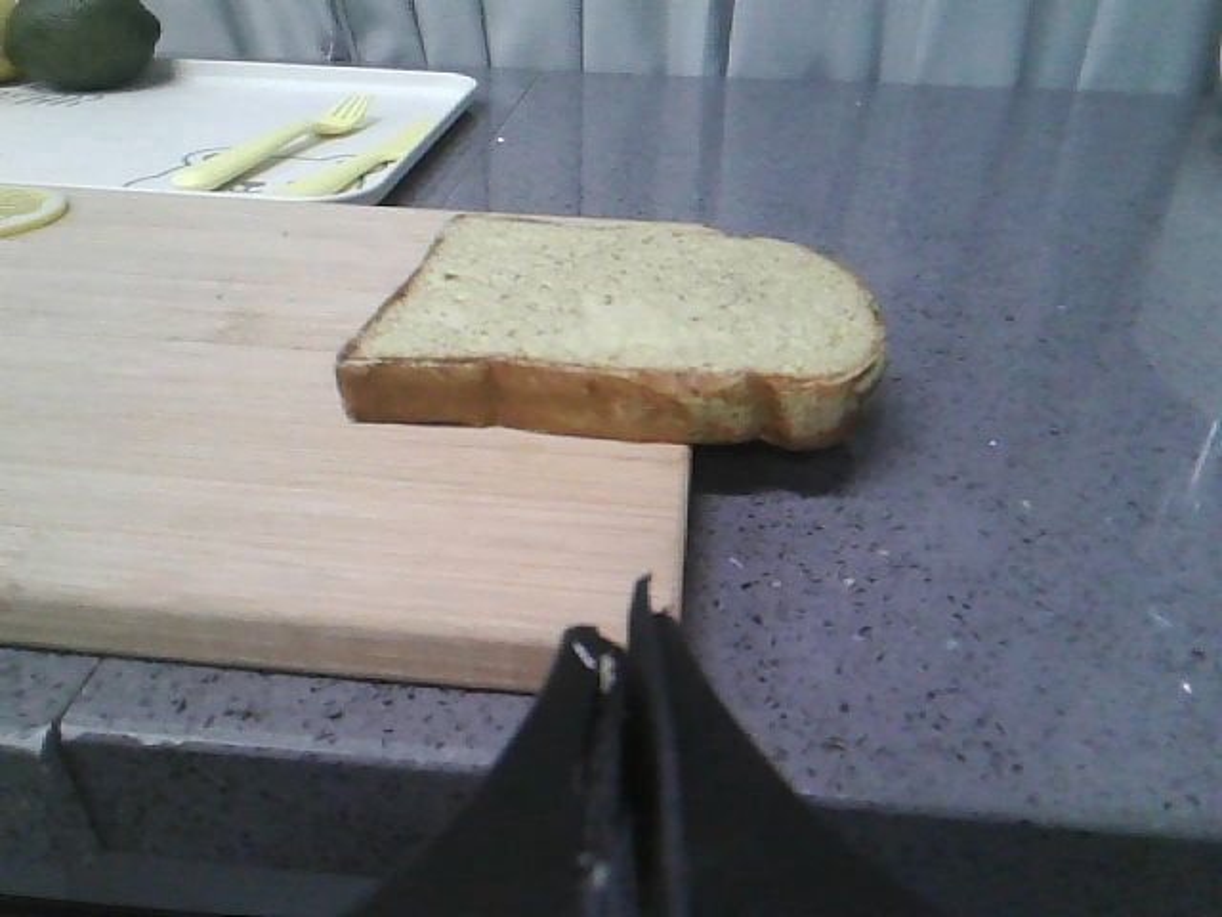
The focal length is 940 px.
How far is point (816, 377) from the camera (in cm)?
24.2
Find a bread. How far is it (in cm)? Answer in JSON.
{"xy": [611, 325], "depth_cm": 26.4}
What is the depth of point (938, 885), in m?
0.178
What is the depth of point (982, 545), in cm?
23.7
